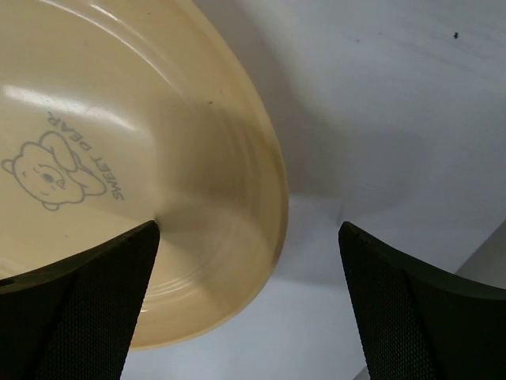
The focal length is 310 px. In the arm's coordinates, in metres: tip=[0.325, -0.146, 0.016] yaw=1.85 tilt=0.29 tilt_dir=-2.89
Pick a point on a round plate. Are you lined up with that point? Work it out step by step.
Round plate: pixel (136, 123)
Going straight down, the gripper lands at: (247, 227)
Offset right in the image ≈ -0.043 m
Offset up in the image ≈ 0.052 m
Image right, in the arm's axes = (cos(yaw), sin(yaw)) = (cos(1.85), sin(1.85)) = (-0.276, 0.961)
Image up, in the arm's axes = (-sin(yaw), cos(yaw)) = (-0.961, -0.276)
Move = offset right × image right + offset up × image up = -0.043 × (-0.276, 0.961) + 0.052 × (-0.961, -0.276) = (-0.038, -0.056) m
Goal = tip + move = (0.325, -0.146) + (-0.038, -0.056) = (0.287, -0.202) m
Distance to move = √((-0.038)² + (-0.056)²) = 0.068 m
Lined up (within 0.02 m)? 0.068 ≥ 0.02, so no
